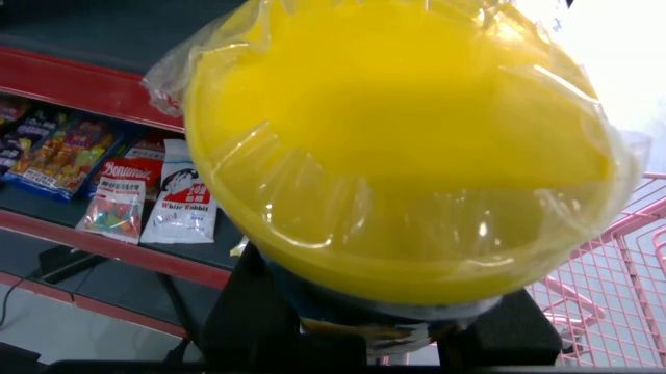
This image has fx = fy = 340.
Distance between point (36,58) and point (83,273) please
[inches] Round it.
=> 37 inches.
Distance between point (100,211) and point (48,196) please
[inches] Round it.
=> 5 inches.
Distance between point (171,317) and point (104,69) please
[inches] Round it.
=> 33 inches.
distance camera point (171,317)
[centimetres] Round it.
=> 95 centimetres.
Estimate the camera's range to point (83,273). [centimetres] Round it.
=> 100 centimetres.
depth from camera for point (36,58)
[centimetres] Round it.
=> 29 centimetres.
